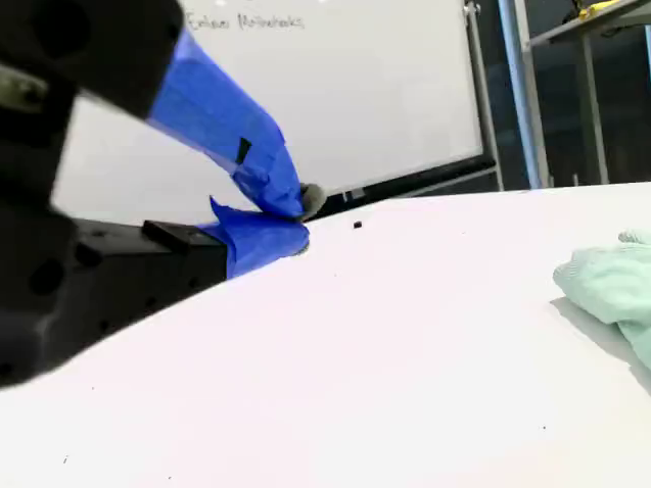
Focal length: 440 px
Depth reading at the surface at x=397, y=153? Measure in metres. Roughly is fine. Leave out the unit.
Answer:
1.5
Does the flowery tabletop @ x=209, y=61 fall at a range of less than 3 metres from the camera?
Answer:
Not in this picture.
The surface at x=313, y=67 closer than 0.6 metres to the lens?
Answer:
No.
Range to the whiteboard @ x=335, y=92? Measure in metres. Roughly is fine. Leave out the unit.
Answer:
1.4
